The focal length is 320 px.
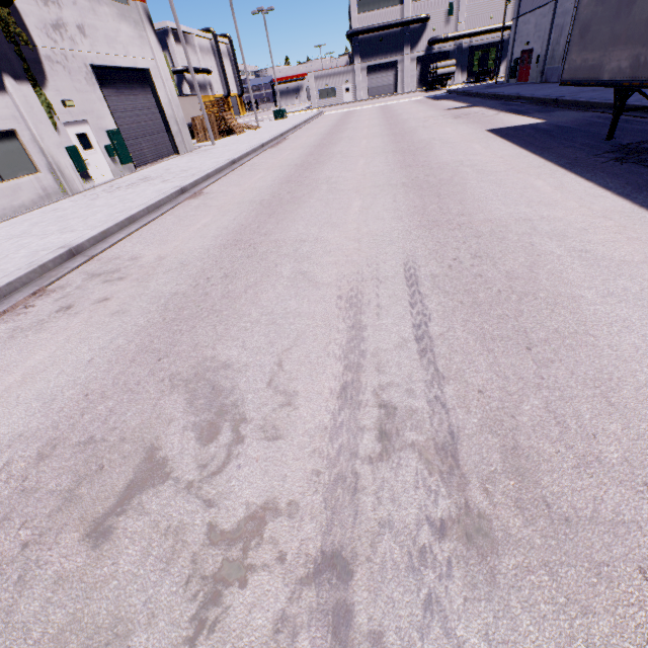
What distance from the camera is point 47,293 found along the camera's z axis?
18.6ft

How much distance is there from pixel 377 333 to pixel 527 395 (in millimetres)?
1440

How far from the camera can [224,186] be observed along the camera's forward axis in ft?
36.8

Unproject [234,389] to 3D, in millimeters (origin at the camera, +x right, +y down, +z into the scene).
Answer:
(-848, 618, 3066)

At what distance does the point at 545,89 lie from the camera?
818 inches

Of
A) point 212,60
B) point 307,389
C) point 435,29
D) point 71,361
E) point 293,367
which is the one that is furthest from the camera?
point 212,60

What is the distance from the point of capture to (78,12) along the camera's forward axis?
47.8 feet

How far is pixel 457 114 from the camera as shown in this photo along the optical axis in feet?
61.4

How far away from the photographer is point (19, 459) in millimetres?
2754

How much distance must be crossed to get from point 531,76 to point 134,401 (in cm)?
3897

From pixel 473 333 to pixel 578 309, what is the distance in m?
1.13

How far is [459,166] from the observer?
879 centimetres

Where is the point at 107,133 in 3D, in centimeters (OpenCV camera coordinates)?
(-1052, -929, 1577)

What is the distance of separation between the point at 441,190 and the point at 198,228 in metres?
5.61

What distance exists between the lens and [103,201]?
35.0 ft

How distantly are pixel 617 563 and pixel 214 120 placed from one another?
3101cm

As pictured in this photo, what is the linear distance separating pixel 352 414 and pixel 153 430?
1.72 meters

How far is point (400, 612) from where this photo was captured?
1616 mm

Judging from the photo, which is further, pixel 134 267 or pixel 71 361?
pixel 134 267

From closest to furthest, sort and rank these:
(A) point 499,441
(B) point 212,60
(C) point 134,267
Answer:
(A) point 499,441
(C) point 134,267
(B) point 212,60

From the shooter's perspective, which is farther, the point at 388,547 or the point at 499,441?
the point at 499,441

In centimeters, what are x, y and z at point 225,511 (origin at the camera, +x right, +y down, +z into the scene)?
(-65, 124, 214)
